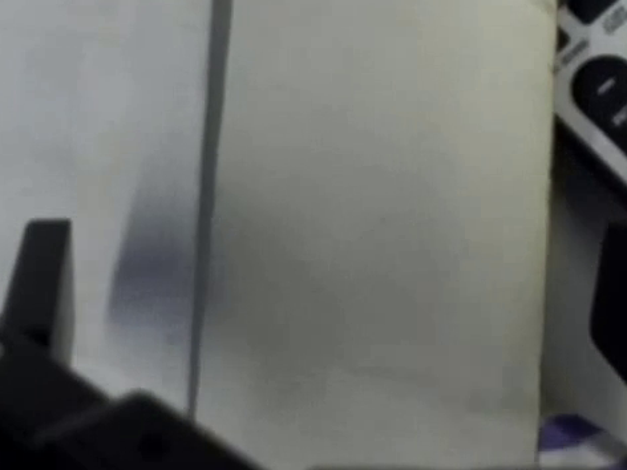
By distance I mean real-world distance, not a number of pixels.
* **point (23,409) ↔ point (319,177) distance:** 8.0 cm
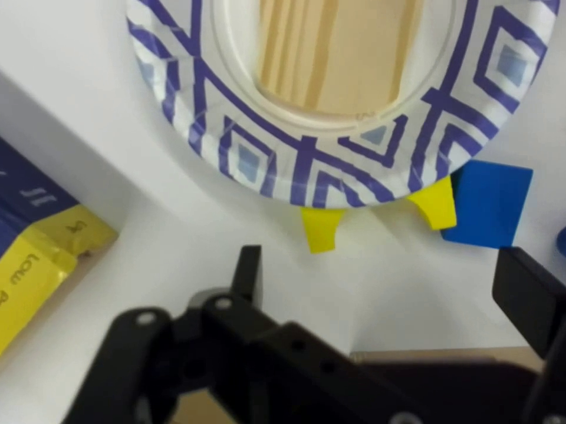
* **the blue block at (489,204) ↔ the bowl at (250,159) distance:** 10.2 cm
